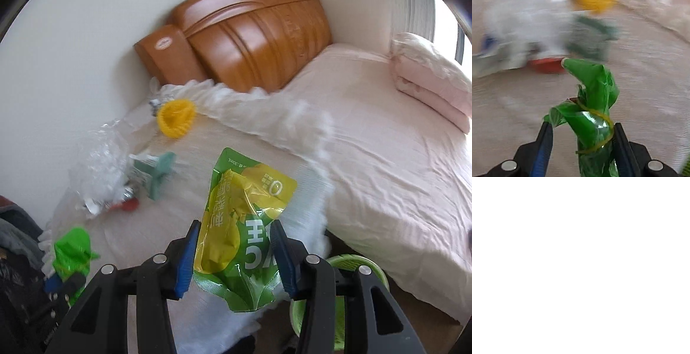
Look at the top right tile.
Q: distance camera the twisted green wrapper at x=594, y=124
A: 4.2 in
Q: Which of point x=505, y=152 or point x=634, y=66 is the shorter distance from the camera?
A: point x=505, y=152
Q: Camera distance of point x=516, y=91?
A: 9.5 in
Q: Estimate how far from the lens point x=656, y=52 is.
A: 11.9 in
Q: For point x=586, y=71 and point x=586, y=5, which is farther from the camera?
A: point x=586, y=5
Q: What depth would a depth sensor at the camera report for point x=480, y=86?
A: 9.4 in
